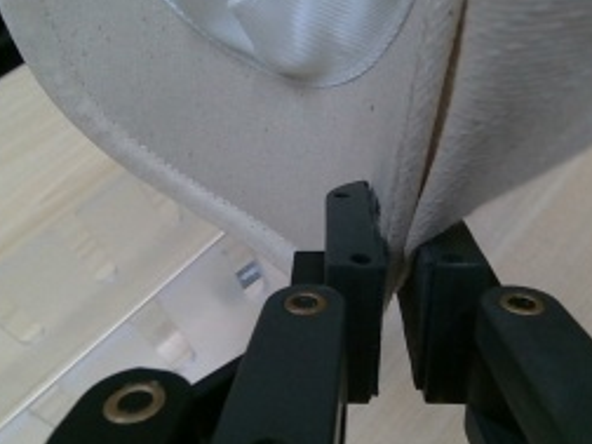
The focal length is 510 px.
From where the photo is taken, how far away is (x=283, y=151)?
0.166 meters

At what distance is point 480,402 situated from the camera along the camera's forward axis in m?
0.079

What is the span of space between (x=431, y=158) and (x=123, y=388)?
56 mm

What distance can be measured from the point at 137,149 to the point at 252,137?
4.5 centimetres

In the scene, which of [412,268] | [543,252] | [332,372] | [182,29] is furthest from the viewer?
[543,252]

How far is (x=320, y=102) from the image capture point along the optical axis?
15.2 centimetres

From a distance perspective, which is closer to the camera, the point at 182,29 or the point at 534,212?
the point at 182,29

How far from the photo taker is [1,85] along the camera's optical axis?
439mm

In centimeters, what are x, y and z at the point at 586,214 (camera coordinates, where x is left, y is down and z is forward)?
(-13.9, -0.3, 23.1)

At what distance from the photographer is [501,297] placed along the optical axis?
0.076m

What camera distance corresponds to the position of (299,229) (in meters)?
0.164

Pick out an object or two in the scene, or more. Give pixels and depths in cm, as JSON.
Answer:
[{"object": "cloth", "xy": [398, 247], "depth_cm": 9.3}, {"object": "plastic sheet", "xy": [29, 358], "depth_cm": 23.7}]

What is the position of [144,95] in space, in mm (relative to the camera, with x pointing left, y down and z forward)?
(52, -44, 184)

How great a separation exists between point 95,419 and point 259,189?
0.119 metres

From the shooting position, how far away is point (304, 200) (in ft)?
0.530

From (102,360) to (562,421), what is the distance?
0.234 metres

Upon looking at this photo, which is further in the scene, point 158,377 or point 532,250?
point 532,250

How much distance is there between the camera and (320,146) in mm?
153
